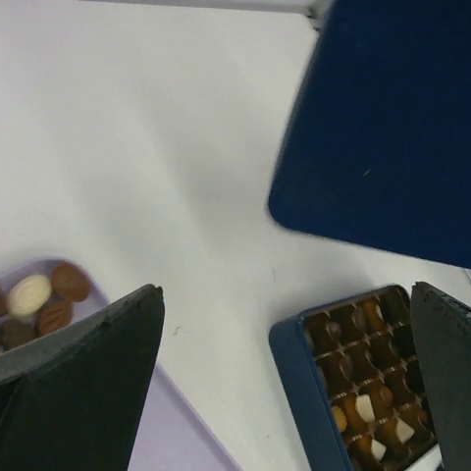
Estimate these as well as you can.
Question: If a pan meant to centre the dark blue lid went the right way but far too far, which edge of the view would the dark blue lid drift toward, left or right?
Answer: Left.

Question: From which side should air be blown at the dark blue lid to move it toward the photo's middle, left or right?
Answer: Right.

